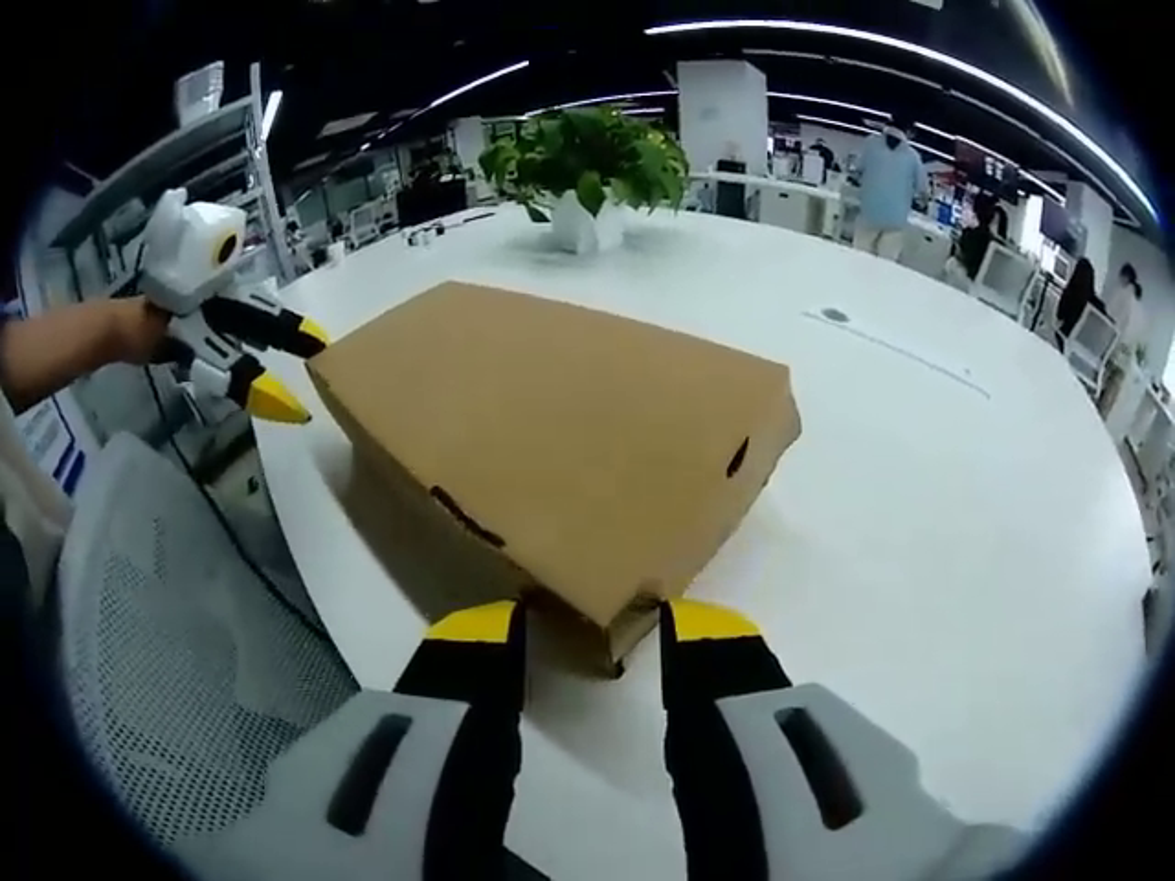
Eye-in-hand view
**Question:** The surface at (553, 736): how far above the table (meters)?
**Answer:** 0.000 m.

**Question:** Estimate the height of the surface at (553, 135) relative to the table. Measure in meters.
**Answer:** 0.230 m.

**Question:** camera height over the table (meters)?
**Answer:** 0.192 m.

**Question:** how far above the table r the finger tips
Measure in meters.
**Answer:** 0.065 m.

